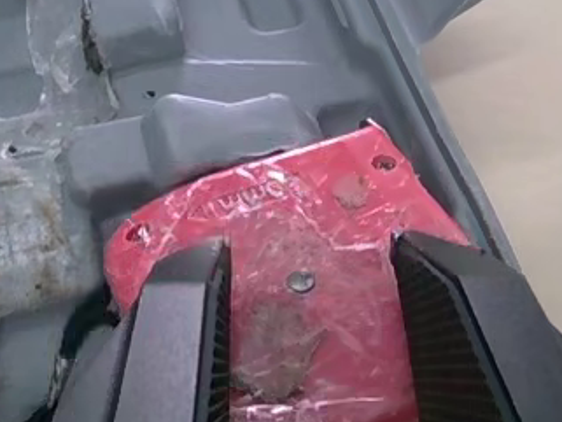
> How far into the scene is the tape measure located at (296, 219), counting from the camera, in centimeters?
11.7 centimeters
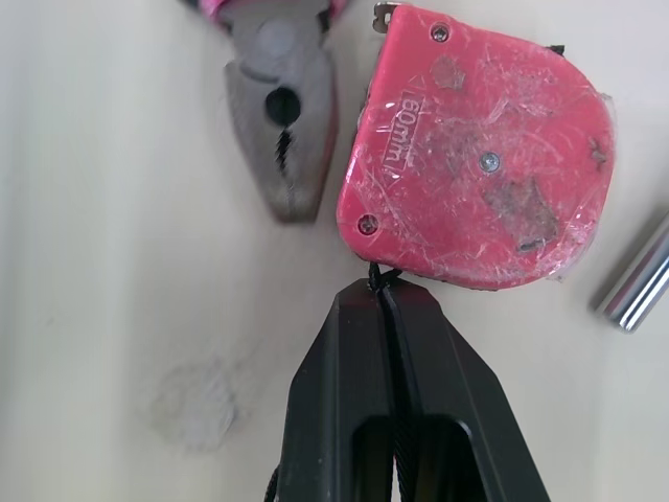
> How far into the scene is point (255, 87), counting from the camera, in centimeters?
10.0 centimeters
